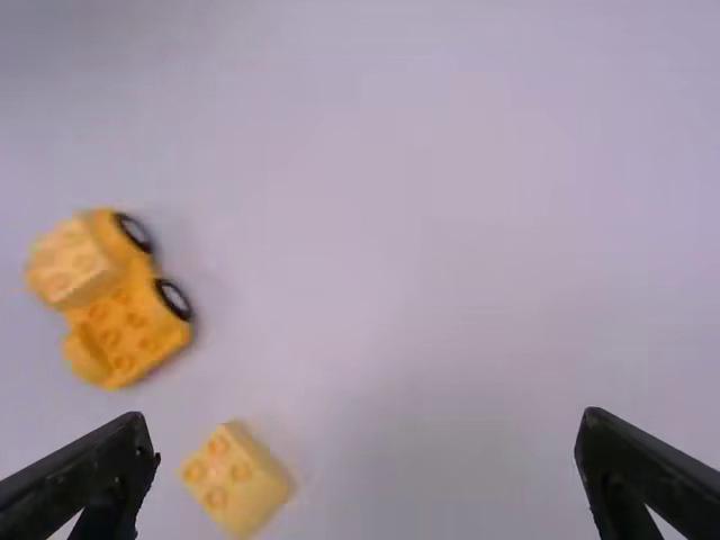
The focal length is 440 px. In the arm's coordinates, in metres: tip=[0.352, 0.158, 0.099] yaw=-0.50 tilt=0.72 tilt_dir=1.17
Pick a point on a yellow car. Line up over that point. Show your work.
Yellow car: at (91, 269)
Where the gripper would land: (388, 412)
Error right in the picture ≈ -0.143 m
Error up in the picture ≈ 0.070 m
Picture right, in the arm's axes = (cos(yaw), sin(yaw)) = (cos(-0.50), sin(-0.50)) = (0.878, -0.479)
Picture up, in the arm's axes = (-sin(yaw), cos(yaw)) = (0.479, 0.878)
Move = error right × picture right + error up × picture up = -0.143 × (0.878, -0.479) + 0.070 × (0.479, 0.878) = (-0.092, 0.130) m
New position = tip + move = (0.352, 0.158) + (-0.092, 0.130) = (0.260, 0.288) m
Length of the move = √((-0.092)² + 0.130²) = 0.159 m
Lined up before the move (within 0.02 m)? 0.159 ≥ 0.02, so no
